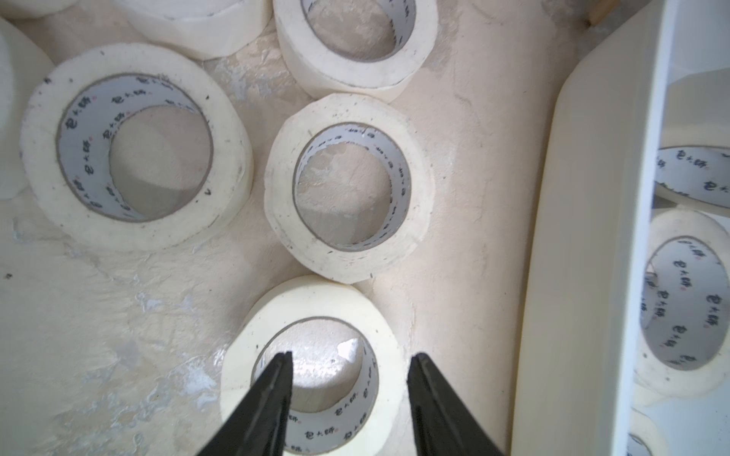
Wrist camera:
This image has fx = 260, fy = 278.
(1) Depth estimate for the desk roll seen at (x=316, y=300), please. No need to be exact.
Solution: 0.16 m
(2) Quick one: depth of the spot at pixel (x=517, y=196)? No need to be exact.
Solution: 0.23 m
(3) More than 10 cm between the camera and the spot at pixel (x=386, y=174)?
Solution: yep
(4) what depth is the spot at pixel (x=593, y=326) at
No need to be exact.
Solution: 0.15 m
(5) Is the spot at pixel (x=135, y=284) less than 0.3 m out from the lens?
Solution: yep
